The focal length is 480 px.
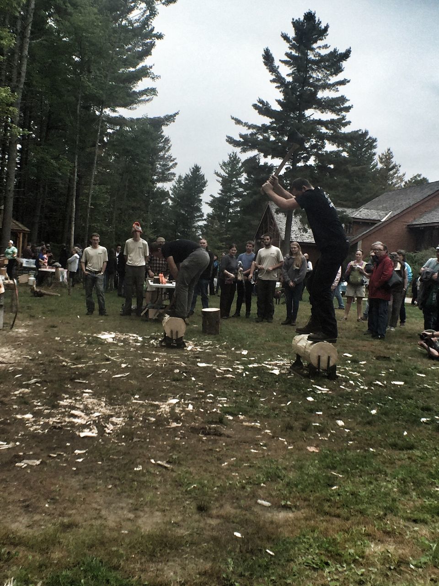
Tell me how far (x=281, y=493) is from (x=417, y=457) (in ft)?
4.20

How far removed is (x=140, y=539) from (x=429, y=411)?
3.71 meters

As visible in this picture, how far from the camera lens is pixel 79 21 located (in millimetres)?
24234

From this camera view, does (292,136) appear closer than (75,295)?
Yes

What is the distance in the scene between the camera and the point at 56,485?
3088 mm

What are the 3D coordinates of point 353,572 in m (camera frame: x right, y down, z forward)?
(0.62, 1.29, 2.19)

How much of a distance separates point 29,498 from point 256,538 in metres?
1.39

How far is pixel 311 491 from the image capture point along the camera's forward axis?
10.2 ft

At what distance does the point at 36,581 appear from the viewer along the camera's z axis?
6.93 feet

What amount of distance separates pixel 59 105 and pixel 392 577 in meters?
29.7

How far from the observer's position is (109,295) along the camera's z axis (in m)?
17.5

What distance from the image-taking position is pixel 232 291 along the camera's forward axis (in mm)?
12656

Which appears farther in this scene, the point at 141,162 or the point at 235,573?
the point at 141,162

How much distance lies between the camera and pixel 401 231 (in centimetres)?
3988

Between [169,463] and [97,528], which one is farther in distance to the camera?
[169,463]

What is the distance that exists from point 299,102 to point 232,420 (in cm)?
2817

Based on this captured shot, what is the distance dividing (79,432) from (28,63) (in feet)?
94.2

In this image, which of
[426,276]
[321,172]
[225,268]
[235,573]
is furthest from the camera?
[321,172]

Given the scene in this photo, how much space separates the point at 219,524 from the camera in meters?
2.70

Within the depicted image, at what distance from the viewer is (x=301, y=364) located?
6746 millimetres

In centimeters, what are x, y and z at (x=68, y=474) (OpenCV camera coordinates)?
(-104, 124, 327)

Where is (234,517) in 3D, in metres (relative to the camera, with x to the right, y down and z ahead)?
(0.09, 1.30, 2.78)

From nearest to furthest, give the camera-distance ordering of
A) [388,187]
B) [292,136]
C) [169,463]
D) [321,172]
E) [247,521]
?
1. [247,521]
2. [169,463]
3. [292,136]
4. [321,172]
5. [388,187]
